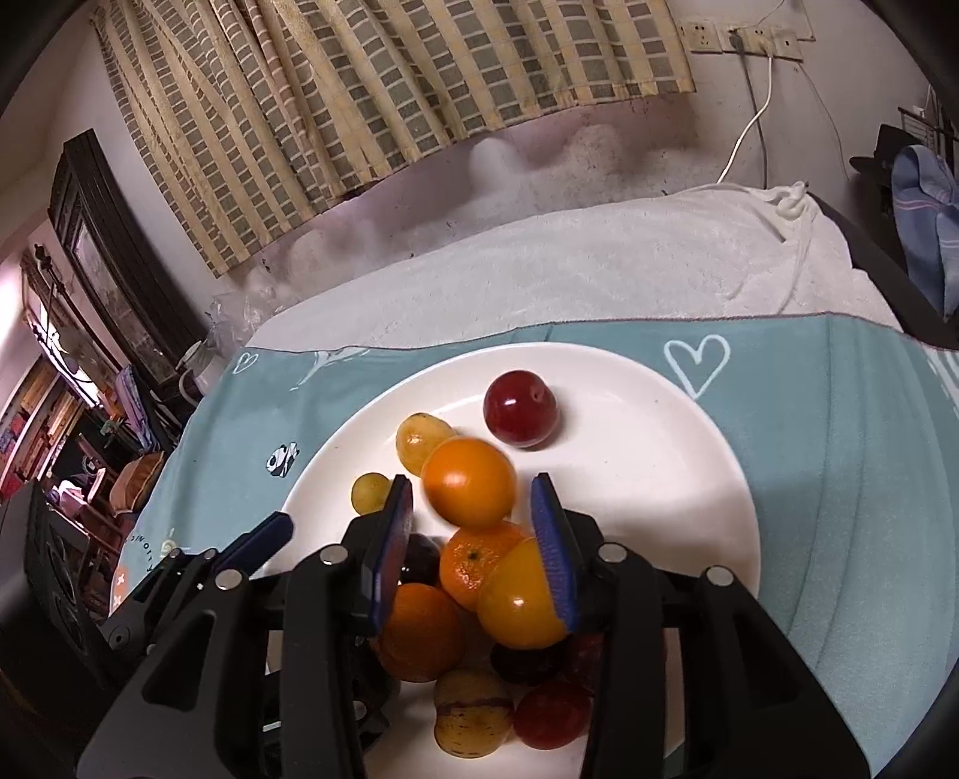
depth at the red plum ... 18.8 cm
grip width for the red plum ... 3.9 cm
the orange depth estimate ... 13.4 cm
the orange at (469,483) distance from the red plum at (520,409) ... 6.4 cm
